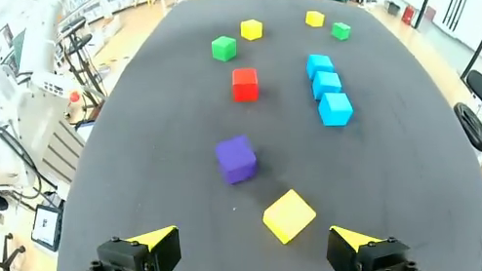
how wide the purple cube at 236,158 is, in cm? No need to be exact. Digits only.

3

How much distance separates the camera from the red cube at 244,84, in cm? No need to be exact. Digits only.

23

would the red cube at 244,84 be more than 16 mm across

yes

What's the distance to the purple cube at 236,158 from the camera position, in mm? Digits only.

180

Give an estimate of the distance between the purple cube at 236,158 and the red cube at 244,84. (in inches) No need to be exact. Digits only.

4

